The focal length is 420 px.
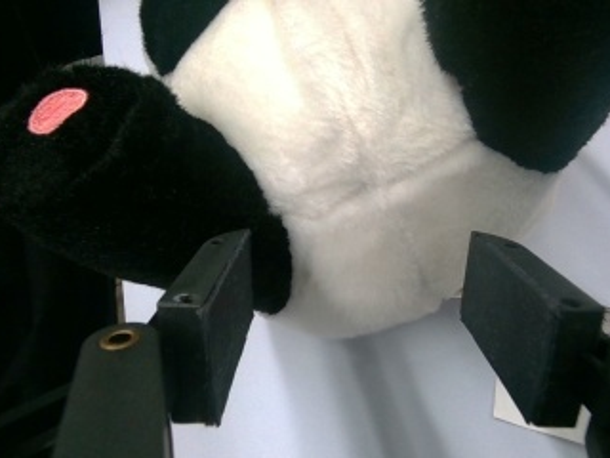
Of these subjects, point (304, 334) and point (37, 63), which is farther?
point (37, 63)

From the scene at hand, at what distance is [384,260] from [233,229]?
0.046 metres

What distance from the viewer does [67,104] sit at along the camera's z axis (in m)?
0.090

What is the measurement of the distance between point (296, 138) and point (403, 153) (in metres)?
0.027

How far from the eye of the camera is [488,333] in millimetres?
88

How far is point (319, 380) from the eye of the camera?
0.531 ft

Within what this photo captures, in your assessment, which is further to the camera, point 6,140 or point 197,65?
point 197,65

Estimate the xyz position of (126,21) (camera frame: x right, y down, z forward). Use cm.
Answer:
(-14.7, -17.1, 34.4)

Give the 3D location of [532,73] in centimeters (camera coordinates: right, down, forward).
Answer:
(4.8, -3.3, 8.5)

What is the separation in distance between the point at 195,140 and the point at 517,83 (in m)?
0.073

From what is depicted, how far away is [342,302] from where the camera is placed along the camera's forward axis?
0.124 meters

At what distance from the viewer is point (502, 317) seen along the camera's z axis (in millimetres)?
82

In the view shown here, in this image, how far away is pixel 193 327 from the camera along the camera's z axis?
2.64 inches

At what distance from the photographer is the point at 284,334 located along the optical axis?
0.175 meters

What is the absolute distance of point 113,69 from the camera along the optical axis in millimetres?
97

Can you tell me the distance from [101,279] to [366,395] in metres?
0.263

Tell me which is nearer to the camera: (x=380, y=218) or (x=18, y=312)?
(x=380, y=218)

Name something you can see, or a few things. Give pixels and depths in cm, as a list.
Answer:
- black leg (105, 180): 8.6 cm
